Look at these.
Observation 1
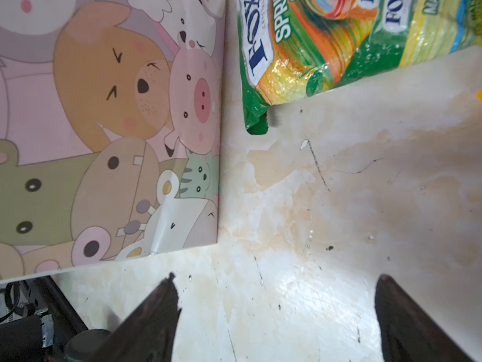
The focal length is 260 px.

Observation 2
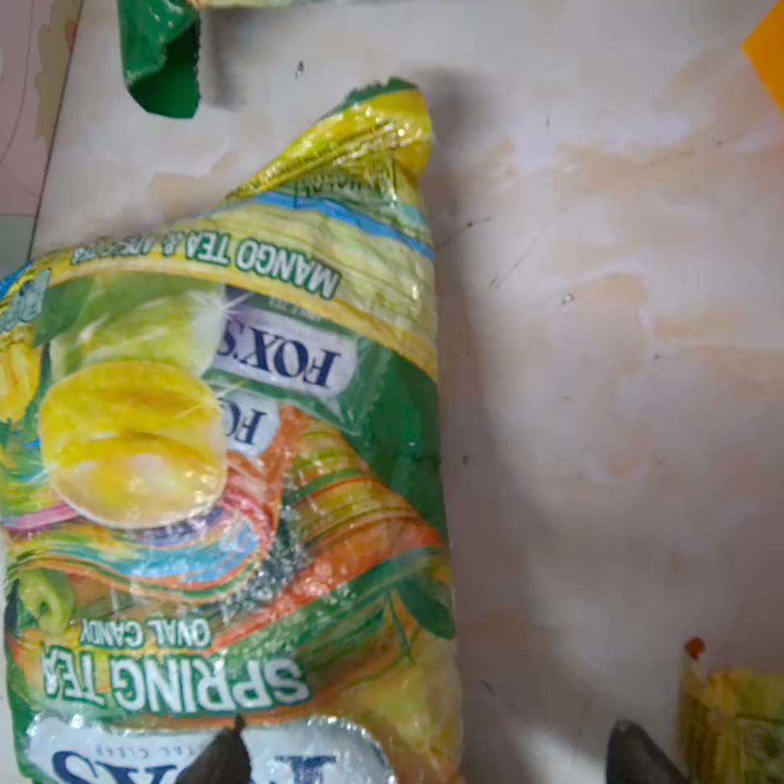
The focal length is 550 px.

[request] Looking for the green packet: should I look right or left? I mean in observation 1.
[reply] right
